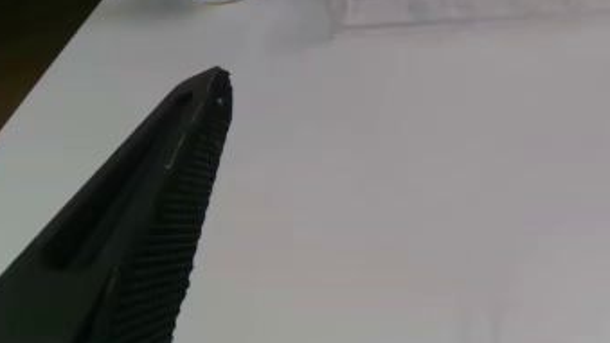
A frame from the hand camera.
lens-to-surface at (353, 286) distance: 0.265 m
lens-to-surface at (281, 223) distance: 0.297 m
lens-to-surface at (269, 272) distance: 0.278 m
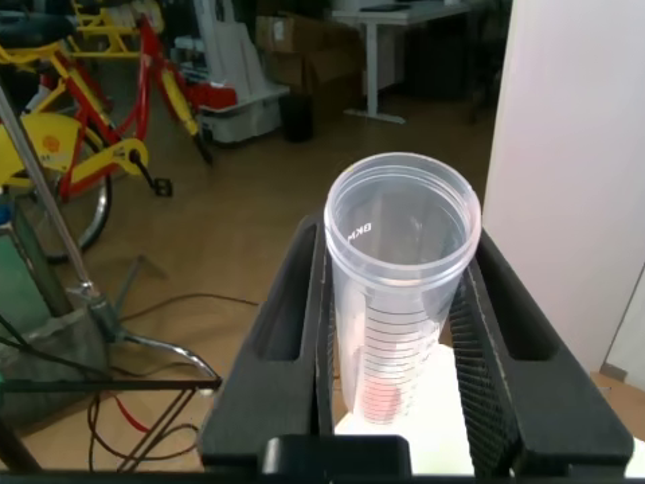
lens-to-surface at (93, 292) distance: 1.285 m
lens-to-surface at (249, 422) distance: 0.068 m
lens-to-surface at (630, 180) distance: 0.862 m
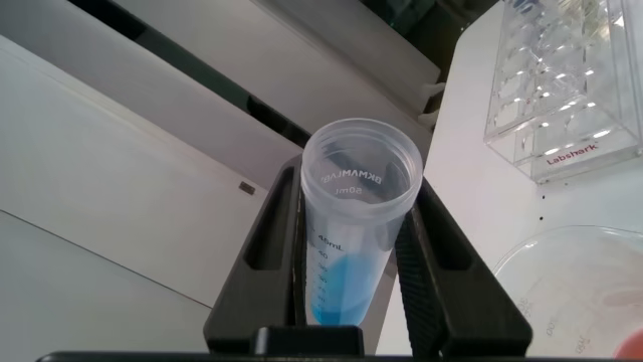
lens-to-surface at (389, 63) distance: 2.105 m
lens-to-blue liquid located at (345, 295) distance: 0.121 m
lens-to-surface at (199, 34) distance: 1.470 m
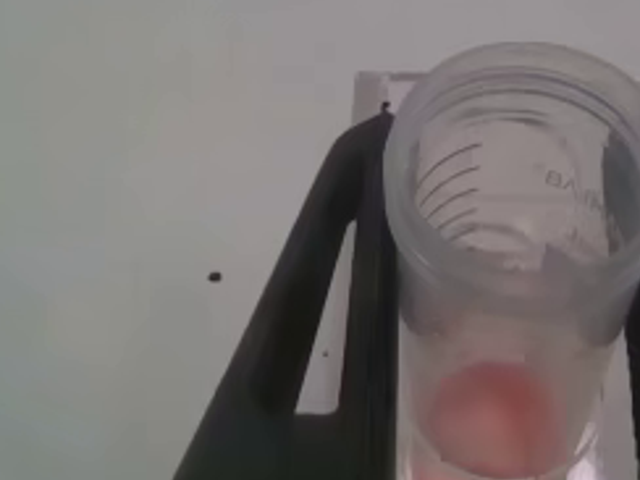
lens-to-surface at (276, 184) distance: 0.227 m
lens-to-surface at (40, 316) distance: 0.211 m
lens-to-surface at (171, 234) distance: 0.220 m
